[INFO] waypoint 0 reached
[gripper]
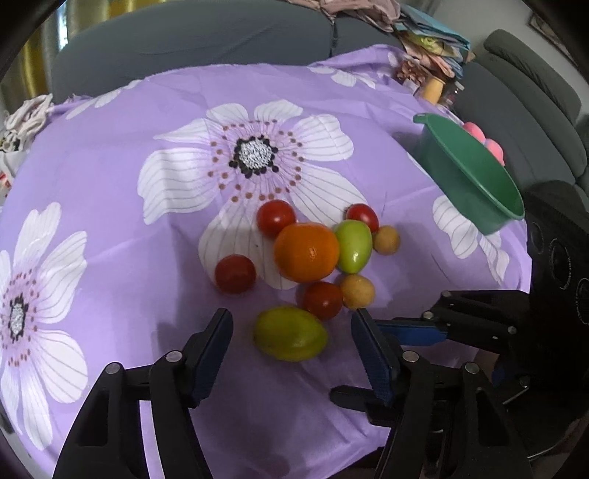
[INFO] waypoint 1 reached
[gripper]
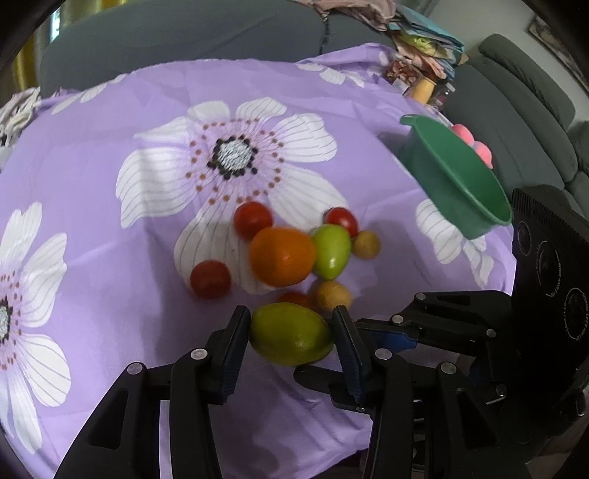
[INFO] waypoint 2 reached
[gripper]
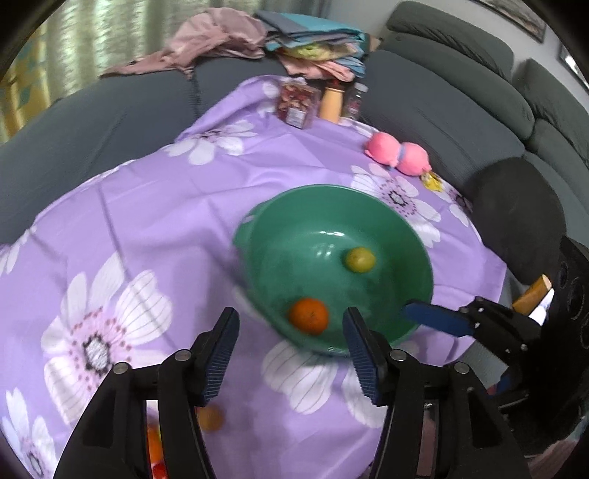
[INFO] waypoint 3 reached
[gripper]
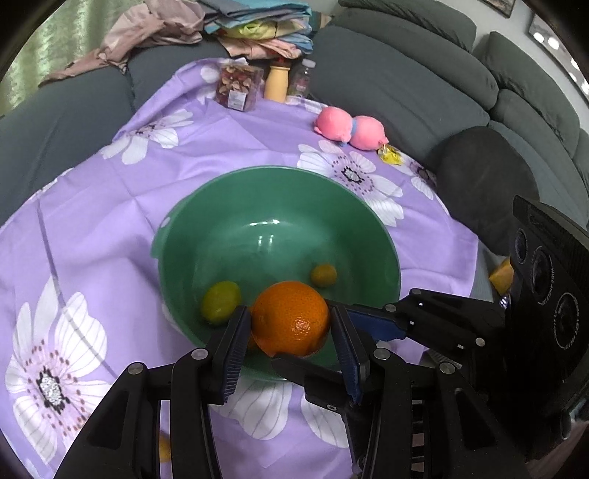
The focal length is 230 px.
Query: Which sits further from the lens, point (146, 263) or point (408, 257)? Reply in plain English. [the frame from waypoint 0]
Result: point (408, 257)
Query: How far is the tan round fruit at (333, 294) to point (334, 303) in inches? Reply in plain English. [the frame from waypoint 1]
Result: Approximately 0.2 inches.
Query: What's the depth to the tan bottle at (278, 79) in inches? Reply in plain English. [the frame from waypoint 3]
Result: Roughly 20.1 inches from the viewpoint.
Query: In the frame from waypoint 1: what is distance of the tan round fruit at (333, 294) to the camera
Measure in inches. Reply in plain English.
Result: Maybe 6.0 inches.
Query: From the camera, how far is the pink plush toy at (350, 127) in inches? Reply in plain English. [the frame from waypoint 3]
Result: 17.9 inches, roughly.
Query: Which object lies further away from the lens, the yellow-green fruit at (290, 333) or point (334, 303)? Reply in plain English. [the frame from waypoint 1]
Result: Point (334, 303) is farther.
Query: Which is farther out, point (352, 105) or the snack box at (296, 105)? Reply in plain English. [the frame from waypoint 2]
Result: Point (352, 105) lies farther out.
